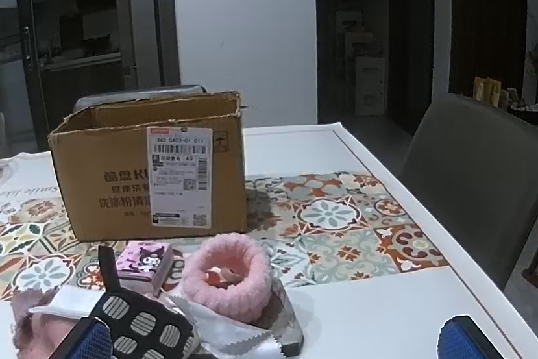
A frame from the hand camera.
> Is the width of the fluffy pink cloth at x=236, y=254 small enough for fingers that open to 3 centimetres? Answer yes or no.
No.
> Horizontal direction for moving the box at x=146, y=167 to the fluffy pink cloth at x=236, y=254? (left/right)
Right.
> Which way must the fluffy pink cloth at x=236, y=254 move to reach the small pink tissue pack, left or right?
Left.
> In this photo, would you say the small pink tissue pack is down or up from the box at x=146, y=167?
Down.
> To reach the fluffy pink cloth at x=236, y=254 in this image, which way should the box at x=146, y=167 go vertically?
Down.
